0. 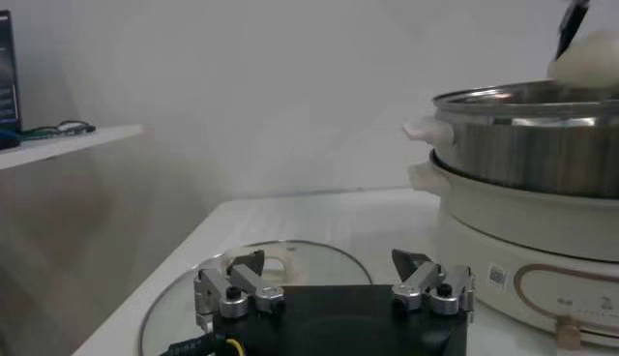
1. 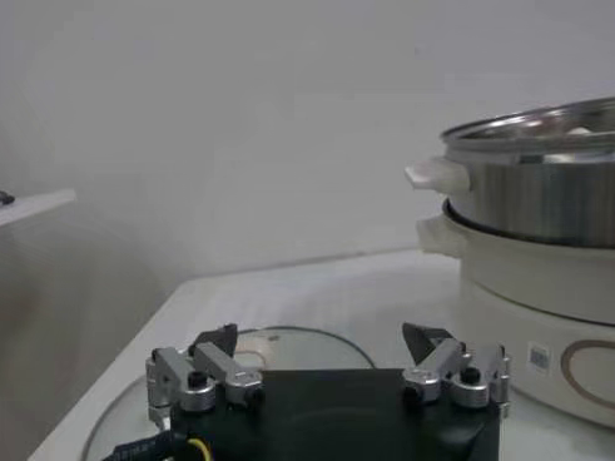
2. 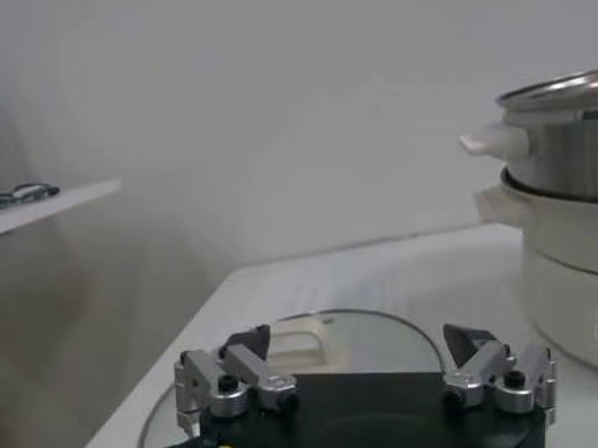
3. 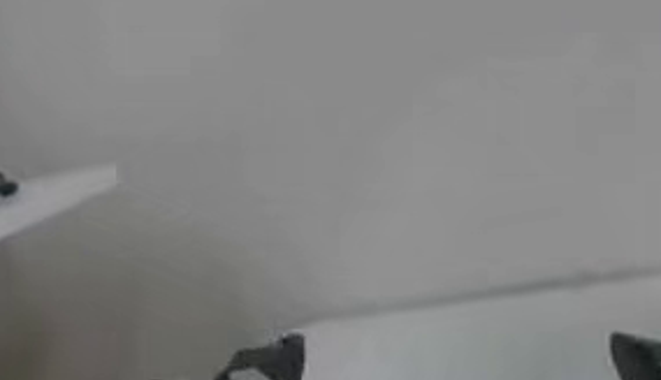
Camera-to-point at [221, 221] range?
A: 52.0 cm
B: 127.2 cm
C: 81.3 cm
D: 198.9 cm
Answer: C
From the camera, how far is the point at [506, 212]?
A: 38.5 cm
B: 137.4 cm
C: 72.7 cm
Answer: C
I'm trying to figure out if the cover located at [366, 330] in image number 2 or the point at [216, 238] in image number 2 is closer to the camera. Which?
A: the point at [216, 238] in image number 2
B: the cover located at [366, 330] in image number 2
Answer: B
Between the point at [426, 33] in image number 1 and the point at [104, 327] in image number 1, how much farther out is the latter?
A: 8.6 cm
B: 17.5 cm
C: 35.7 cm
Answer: B
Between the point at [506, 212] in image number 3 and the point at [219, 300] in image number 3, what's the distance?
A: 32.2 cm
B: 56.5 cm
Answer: A
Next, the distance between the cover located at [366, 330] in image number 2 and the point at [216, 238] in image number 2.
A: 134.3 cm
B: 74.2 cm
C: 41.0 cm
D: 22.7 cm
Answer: C
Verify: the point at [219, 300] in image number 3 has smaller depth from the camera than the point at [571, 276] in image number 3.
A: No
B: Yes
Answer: A
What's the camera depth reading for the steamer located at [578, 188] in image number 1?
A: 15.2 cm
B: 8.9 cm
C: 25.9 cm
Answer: C
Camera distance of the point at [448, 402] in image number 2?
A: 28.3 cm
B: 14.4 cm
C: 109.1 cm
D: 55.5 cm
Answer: B
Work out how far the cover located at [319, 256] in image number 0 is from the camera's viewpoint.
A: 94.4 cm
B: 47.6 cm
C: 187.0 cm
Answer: B
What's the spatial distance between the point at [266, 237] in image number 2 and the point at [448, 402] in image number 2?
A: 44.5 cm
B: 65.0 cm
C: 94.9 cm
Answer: B
